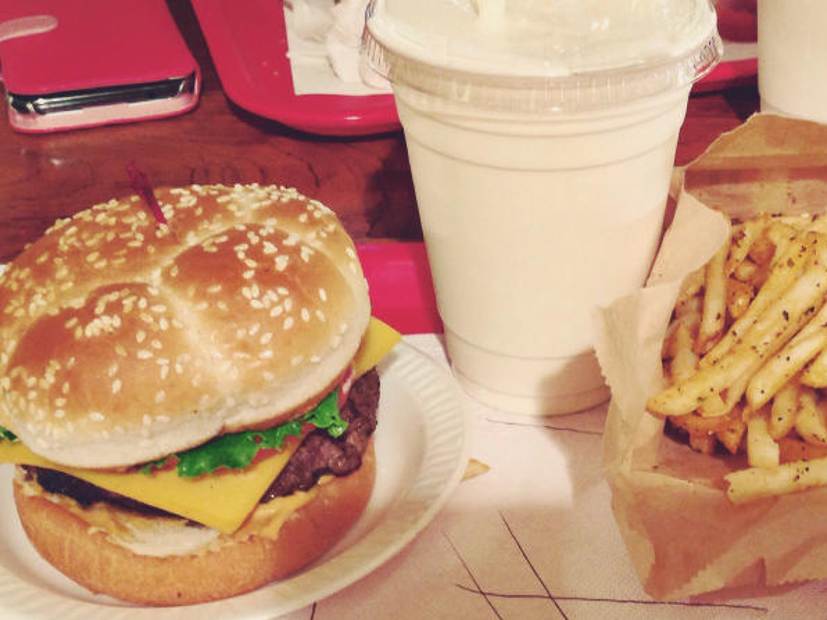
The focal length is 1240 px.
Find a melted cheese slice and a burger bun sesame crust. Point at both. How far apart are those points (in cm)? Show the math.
Melted cheese slice: pixel (207, 488), depth ≈ 34.6 cm
Burger bun sesame crust: pixel (171, 323), depth ≈ 33.5 cm
Offset across the image ≈ 4.6 cm
Depth offset = 34.6 − 33.5 = 1.1 cm
Distance = √(offset across the image² + depth offset²) = √(4.6² + 1.1²) = 4.7 cm
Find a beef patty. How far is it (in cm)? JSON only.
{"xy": [289, 477], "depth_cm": 36.1}
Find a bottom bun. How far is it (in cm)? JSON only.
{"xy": [201, 563], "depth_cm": 34.6}
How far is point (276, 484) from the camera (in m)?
0.360
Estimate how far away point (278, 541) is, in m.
0.353
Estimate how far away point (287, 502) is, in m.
0.359
